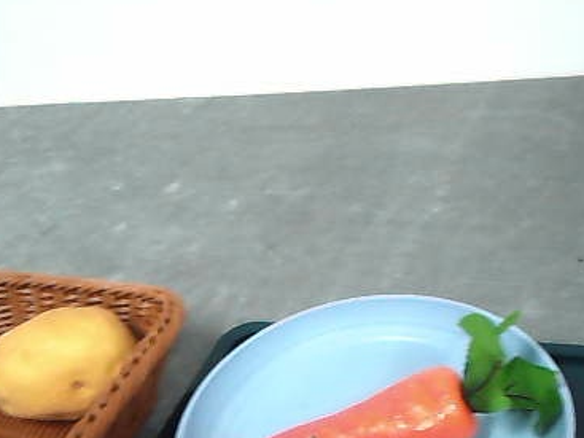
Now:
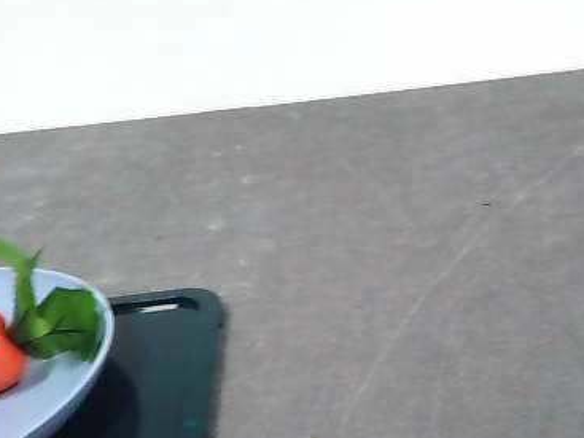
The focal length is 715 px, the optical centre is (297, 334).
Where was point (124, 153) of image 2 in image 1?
[526, 128]
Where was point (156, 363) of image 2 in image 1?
out of view
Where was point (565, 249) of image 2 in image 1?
out of view
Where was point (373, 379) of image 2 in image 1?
out of view
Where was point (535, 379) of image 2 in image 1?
out of view
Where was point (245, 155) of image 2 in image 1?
out of view
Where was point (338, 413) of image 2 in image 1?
out of view
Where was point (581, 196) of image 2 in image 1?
out of view
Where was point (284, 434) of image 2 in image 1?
out of view
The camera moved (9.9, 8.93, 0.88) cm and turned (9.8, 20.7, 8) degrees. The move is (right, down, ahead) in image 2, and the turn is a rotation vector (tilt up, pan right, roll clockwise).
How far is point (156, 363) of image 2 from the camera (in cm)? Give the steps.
Same point in image 1: out of view, so can't triangulate
Depth by eye: about 36.1 cm
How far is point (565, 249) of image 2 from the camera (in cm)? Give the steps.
Same point in image 1: out of view, so can't triangulate
Depth by eye: about 41.6 cm
